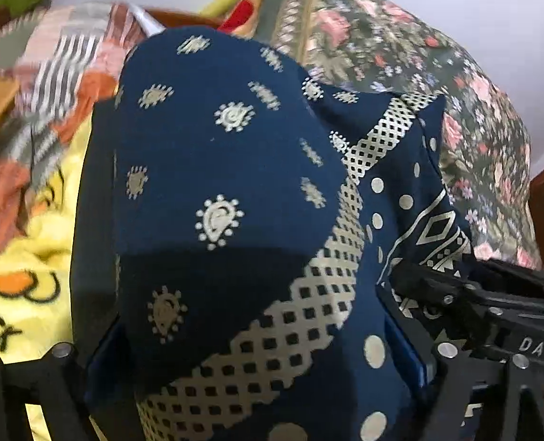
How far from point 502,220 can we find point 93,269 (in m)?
0.36

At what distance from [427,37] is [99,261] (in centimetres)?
54.8

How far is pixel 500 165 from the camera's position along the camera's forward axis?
450 mm

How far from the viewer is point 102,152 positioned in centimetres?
13.3

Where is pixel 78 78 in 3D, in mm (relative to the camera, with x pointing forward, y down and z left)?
(377, -245, 329)

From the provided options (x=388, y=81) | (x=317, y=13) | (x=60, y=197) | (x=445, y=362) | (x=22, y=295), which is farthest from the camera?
(x=388, y=81)

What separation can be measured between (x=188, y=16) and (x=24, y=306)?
1.858 ft

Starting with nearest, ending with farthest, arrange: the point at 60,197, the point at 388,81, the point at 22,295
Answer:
the point at 22,295, the point at 60,197, the point at 388,81

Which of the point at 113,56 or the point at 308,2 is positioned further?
the point at 113,56

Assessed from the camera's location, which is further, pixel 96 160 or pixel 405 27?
pixel 405 27

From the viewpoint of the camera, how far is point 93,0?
2.583ft

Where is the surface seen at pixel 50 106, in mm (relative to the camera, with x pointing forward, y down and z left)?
(336, -181, 348)

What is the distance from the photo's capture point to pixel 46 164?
28.8 cm

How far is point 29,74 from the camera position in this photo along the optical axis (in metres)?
0.34

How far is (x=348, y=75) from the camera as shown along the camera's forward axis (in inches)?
11.31

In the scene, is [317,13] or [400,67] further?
[400,67]

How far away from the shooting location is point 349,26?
11.62 inches

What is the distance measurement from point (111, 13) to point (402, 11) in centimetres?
55.8

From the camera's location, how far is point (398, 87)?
13.45 inches

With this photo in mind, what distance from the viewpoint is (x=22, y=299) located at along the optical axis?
0.402ft

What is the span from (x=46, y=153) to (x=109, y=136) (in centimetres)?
27.1

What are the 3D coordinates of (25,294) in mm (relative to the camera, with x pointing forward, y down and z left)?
(126, 47, 148)

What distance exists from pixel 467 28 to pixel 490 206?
121.6 cm
